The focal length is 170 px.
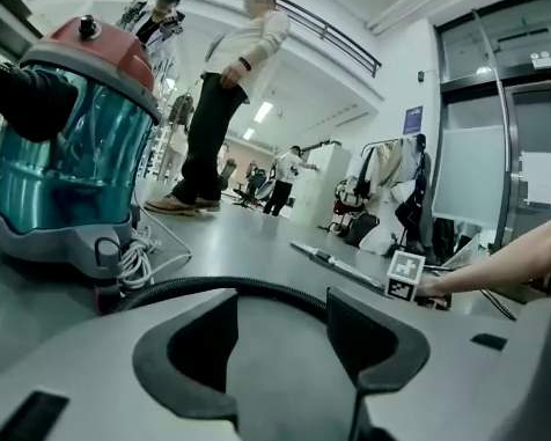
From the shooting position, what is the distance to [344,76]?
2.164 m

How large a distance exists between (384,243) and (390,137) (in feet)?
5.768

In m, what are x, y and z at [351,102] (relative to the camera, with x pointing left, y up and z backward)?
(-1.432, 2.237, -2.727)

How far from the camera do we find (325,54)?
6.413 feet

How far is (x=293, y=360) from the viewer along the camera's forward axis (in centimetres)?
24.4

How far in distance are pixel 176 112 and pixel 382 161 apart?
2.947 metres

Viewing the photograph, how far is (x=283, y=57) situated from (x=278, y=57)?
92 millimetres

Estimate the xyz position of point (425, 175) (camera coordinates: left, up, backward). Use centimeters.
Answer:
(-169.7, 48.5, -155.8)

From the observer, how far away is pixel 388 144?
1999 millimetres

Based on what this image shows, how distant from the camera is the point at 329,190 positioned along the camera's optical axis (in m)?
3.037

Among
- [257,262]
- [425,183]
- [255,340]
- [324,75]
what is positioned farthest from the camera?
[324,75]

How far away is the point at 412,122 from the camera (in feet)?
6.138

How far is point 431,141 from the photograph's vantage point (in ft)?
5.478

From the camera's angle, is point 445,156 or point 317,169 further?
point 317,169

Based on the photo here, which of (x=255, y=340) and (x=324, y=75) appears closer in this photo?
(x=255, y=340)

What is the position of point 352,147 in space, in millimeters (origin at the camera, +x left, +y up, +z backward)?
(-1505, 1420, -3065)

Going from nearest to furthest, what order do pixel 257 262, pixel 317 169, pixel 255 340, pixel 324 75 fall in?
pixel 255 340, pixel 257 262, pixel 324 75, pixel 317 169

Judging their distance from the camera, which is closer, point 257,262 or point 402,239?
point 257,262

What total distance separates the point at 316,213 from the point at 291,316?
281.2cm

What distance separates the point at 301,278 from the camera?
0.593 m

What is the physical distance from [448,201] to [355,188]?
125.9cm

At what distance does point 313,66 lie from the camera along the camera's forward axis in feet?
6.671

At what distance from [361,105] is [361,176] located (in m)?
1.618
